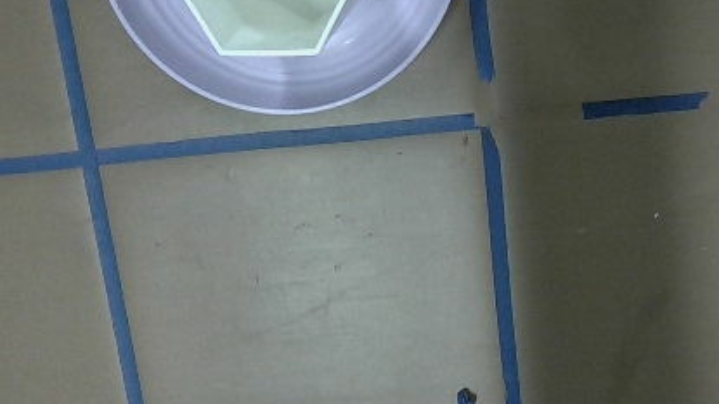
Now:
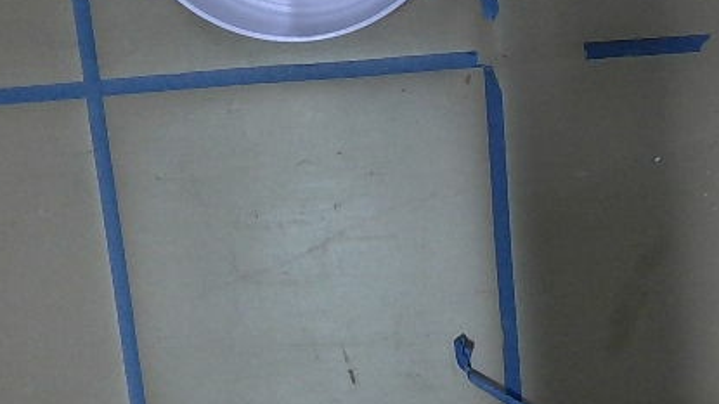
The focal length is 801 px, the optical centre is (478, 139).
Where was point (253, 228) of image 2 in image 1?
[255, 290]
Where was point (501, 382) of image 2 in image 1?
out of view
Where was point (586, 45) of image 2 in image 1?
[584, 105]
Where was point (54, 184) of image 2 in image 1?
[54, 252]
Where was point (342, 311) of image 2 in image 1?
[345, 368]
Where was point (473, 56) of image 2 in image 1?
[470, 118]
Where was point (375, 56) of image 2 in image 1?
[371, 120]
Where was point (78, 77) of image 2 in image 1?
[73, 147]
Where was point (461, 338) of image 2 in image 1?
[464, 392]
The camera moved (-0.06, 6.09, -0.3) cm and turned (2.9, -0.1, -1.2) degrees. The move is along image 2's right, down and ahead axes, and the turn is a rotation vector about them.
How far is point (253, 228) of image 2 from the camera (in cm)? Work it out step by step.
Same point in image 1: (255, 290)
Lens distortion: small
Without the rotation = (255, 290) rotated by (-2.9, 0.1, 1.2) degrees = (251, 328)
Parallax in y = 328 - 228 = 100 px
Pixels from centre = 328 - 139 = 189 px
Depth = (focal length * move down - pixels from centre * move ahead) / parallax = (801 * 6.09 - 189 * (-0.3)) / 100 = (4878.09 - (-56.7)) / 100 = 4934.79 / 100 = 49.3 cm
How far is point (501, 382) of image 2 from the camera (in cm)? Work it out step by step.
Same point in image 1: out of view, so can't triangulate
Depth by eye ~ 51.0 cm
